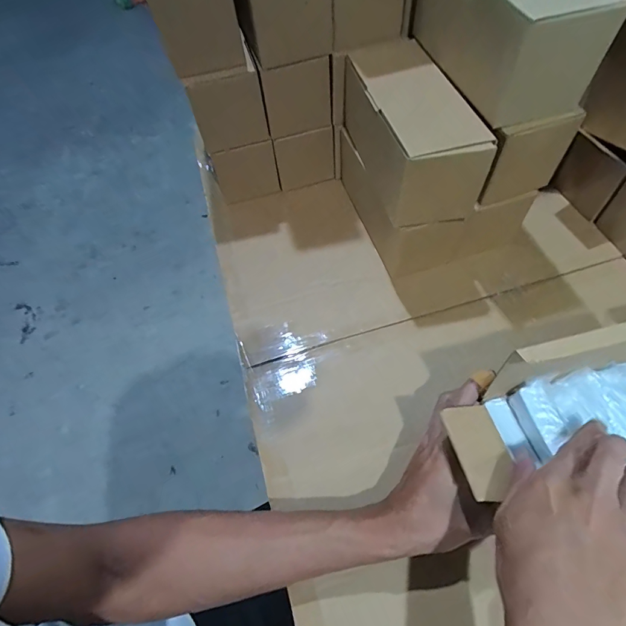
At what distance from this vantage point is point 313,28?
0.47 meters

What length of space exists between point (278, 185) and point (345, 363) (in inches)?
12.82

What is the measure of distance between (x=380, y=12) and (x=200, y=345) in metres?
1.13

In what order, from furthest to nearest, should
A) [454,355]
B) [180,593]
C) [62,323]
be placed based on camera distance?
[62,323] > [454,355] > [180,593]

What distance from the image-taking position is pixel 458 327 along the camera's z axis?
0.50m

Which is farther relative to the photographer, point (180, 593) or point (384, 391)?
point (384, 391)

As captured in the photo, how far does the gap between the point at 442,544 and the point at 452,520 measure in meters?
0.02

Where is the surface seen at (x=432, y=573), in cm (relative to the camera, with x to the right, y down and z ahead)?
(11.0, 23.9, 35.8)

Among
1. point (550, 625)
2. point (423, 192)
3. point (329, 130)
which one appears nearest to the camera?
point (550, 625)

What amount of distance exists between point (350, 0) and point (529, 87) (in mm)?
245

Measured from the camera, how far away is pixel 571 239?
566 mm

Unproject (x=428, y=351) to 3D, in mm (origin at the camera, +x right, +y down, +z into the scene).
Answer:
(142, 48, 481)

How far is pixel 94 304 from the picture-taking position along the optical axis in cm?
148.9

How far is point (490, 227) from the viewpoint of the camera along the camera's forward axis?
1.672 ft

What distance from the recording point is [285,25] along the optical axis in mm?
455

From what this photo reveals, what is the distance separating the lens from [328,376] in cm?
47.8

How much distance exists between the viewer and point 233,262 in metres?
0.57

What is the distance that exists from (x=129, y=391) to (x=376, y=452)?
3.595 feet

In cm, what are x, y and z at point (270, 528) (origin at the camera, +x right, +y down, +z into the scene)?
(-3.7, 18.8, 34.0)

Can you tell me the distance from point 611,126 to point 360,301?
15.01 inches

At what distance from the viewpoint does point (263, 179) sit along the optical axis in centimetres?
62.2

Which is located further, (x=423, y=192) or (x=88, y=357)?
(x=88, y=357)

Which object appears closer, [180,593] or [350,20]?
[180,593]
